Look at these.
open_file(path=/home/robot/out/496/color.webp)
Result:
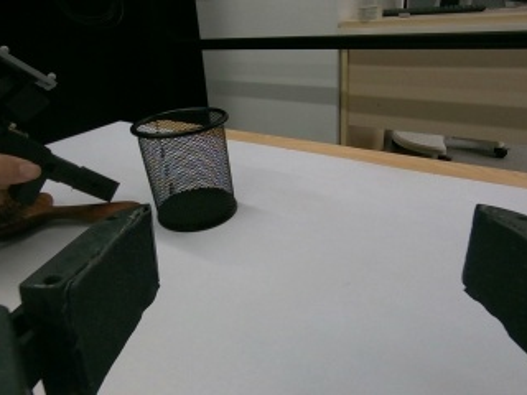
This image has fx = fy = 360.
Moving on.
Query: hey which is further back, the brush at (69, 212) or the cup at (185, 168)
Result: the brush
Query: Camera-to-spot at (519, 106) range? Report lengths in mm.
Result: about 1159 mm
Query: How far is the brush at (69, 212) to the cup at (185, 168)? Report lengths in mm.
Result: about 154 mm
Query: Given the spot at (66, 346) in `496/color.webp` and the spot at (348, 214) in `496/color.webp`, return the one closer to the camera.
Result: the spot at (66, 346) in `496/color.webp`
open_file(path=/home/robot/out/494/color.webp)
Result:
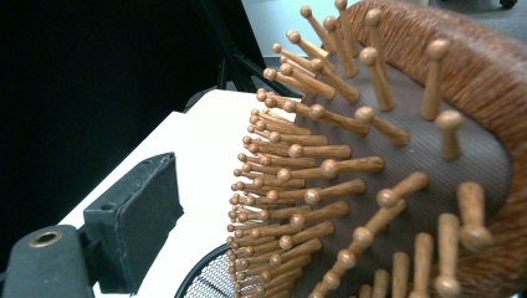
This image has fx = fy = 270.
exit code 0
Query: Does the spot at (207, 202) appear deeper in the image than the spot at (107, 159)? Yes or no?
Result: no
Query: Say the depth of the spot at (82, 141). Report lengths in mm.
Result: about 1120 mm
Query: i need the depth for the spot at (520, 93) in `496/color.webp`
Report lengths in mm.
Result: about 1139 mm
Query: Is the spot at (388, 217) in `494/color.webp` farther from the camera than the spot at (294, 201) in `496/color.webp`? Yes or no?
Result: no
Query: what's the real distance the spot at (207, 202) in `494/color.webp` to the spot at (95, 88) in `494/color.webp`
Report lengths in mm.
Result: about 1050 mm
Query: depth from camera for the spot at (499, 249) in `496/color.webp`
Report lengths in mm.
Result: about 82 mm
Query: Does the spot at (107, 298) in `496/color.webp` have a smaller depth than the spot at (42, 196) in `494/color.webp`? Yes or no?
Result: yes
